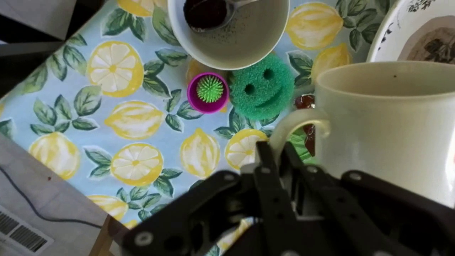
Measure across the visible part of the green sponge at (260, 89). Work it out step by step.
Real size ≈ 9.7 cm
Edges: (232, 103), (292, 75)
Apparent size = sqrt((292 - 232)^2 + (103 - 75)^2) = 66 px
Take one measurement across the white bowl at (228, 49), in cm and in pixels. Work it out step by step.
Real size ≈ 13.2 cm
Edges: (175, 35), (282, 35)
Apparent size = 282 - 175 = 107 px
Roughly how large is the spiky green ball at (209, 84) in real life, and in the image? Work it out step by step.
Real size ≈ 3.8 cm
Edges: (209, 75), (209, 102)
Apparent size = 102 - 75 = 27 px
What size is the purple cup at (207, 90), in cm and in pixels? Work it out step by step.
Real size ≈ 5.9 cm
Edges: (207, 72), (207, 113)
Apparent size = 113 - 72 = 41 px
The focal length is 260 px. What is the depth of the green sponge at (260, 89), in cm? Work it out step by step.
Distance from the camera = focal length * real size / apparent size = 260 * 9.7 / 66 = 38.2 cm
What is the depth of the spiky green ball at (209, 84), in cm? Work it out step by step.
Distance from the camera = focal length * real size / apparent size = 260 * 3.8 / 27 = 36.6 cm
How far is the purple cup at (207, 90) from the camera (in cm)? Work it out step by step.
Distance from the camera = focal length * real size / apparent size = 260 * 5.9 / 41 = 37.4 cm
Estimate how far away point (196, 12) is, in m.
0.343
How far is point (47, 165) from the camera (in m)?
0.400
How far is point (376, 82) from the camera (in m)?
0.185
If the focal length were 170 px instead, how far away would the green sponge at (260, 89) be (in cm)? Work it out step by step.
Distance from the camera = focal length * real size / apparent size = 170 * 9.7 / 66 = 25.0 cm
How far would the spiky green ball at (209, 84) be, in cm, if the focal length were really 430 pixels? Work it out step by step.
Distance from the camera = focal length * real size / apparent size = 430 * 3.8 / 27 = 60.5 cm
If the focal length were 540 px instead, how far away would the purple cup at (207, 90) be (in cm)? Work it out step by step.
Distance from the camera = focal length * real size / apparent size = 540 * 5.9 / 41 = 77.7 cm
